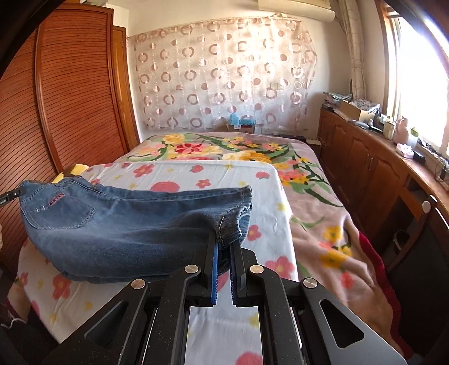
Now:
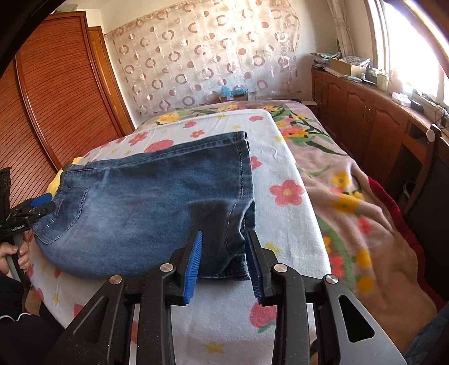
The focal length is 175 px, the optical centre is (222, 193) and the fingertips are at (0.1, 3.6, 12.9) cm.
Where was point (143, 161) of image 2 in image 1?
[154, 200]
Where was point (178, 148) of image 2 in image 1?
[188, 193]
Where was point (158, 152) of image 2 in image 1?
[168, 194]
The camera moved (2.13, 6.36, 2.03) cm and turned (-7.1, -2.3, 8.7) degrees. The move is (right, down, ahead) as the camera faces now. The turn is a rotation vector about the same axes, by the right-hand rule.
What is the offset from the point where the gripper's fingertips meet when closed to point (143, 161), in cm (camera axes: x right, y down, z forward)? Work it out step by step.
Match in image 1: (154, 200)
Lens distortion: too large to triangulate
Depth: about 27.8 cm
Right of the camera: about -13.6 cm
Down from the camera: about -5.5 cm
Offset = (right, down, depth) - fingertips = (-13.6, -5.5, 27.8) - (0.1, 3.6, 12.9) = (-13.7, -9.1, 14.9) cm
Between the fingers? no
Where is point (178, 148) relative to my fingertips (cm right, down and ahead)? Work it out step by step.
Match in image 1: (188, 193)
Lens distortion: too large to triangulate
Depth: about 27.3 cm
Right of the camera: about -7.2 cm
Down from the camera: about -7.4 cm
Offset = (right, down, depth) - fingertips = (-7.2, -7.4, 27.3) - (0.1, 3.6, 12.9) = (-7.3, -11.0, 14.4) cm
Between the fingers? no
